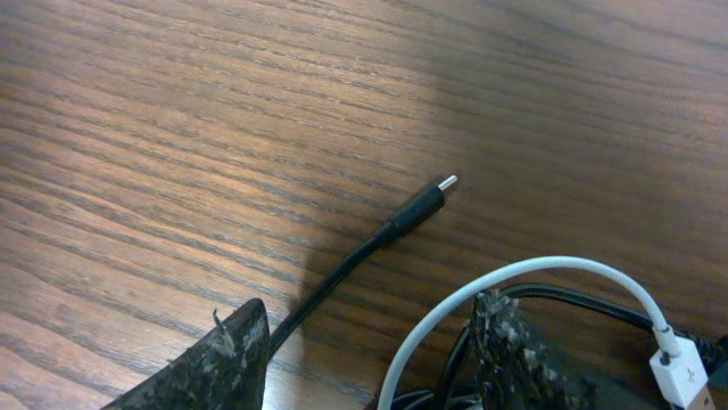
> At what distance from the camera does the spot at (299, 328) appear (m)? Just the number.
0.118
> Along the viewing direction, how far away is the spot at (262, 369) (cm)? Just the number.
8.6
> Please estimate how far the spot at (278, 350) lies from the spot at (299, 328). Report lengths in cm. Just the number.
0.9
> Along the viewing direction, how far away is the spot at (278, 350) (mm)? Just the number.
116
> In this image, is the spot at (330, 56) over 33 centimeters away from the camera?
No.
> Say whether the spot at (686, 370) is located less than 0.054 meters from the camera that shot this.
No.
